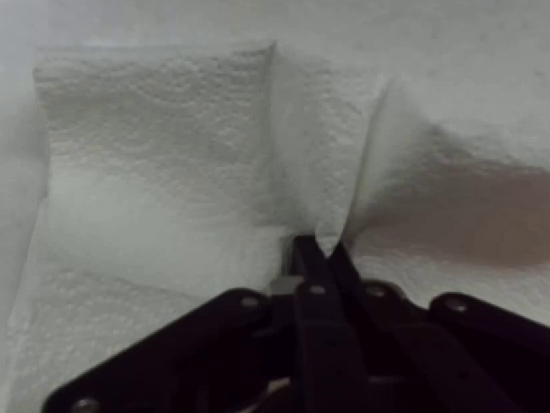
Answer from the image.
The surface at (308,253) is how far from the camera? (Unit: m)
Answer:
About 0.154 m.
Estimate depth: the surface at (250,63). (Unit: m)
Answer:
About 0.144 m.
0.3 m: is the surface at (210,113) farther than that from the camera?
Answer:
No.
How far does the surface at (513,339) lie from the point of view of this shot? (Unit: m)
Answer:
About 0.112 m.
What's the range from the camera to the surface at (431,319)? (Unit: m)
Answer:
About 0.121 m.
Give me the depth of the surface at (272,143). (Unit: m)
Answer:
About 0.154 m.
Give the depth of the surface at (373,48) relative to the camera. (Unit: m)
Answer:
About 0.173 m.
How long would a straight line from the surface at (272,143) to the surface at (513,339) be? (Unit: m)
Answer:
About 0.084 m.
